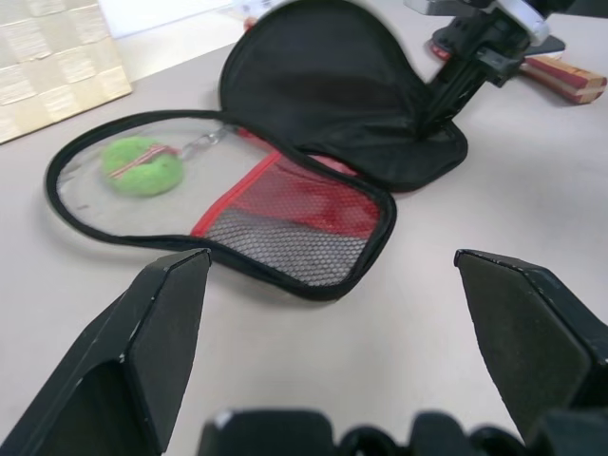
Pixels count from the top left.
Q: What's the distance from my viewpoint to point (70,210)? Report lengths in cm.
A: 28.6
Q: Compared with point (81,236), is point (301,400) closer to the camera?
A: Yes
Q: Is point (276,80) or point (540,379) the nearer one?
A: point (540,379)
Q: Please tell me the depth of point (216,100) as seen from the camera. Report lengths in cm.
A: 41.3
Q: In three-dimensional space, how far apart are point (301,400) and point (276,80)? Report lengths in cm.
A: 31.0
Q: is the camera less than 80 centimetres away from point (560,68)
A: Yes
Q: what's the real distance point (216,100) to point (540,379)
Report lengths in cm.
A: 41.0
